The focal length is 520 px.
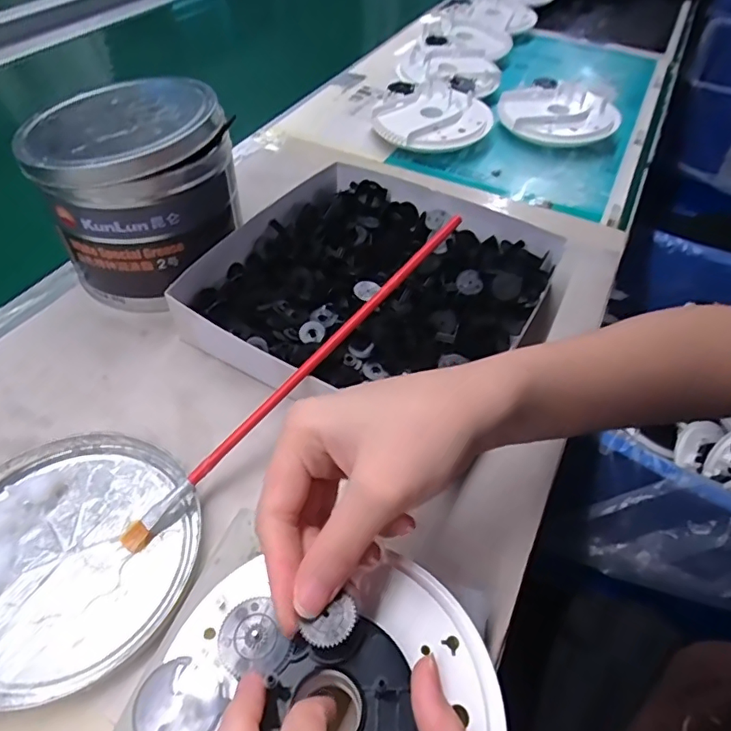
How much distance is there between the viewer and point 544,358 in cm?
21.8

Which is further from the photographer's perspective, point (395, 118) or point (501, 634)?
point (395, 118)

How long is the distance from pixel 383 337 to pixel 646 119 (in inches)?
19.06

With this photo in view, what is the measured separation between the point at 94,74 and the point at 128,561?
1988 mm

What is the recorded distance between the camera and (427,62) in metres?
0.606

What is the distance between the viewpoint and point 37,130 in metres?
0.324

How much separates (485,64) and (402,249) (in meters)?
0.360

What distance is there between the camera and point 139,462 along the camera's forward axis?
11.46 inches

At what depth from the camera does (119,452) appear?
0.962 feet

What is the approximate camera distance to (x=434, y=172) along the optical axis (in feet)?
1.659

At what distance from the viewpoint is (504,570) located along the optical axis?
0.866 ft

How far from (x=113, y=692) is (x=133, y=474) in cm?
10.6

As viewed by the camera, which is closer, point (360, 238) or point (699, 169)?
point (360, 238)

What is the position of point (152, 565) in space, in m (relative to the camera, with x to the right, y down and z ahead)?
(-0.105, 0.099, 0.255)

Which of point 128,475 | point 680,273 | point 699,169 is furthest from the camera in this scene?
point 699,169

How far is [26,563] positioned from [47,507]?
2.8 centimetres

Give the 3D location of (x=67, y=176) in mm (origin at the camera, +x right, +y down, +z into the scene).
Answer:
(-170, -108, 294)

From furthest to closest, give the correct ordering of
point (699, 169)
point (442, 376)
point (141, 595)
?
1. point (699, 169)
2. point (141, 595)
3. point (442, 376)

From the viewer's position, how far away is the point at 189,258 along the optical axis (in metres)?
0.350

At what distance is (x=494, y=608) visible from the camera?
25.3 cm

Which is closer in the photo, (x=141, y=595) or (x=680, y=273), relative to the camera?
(x=141, y=595)

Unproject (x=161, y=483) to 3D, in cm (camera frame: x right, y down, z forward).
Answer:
(-11.2, 6.5, 28.3)

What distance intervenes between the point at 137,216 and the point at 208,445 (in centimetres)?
14.6
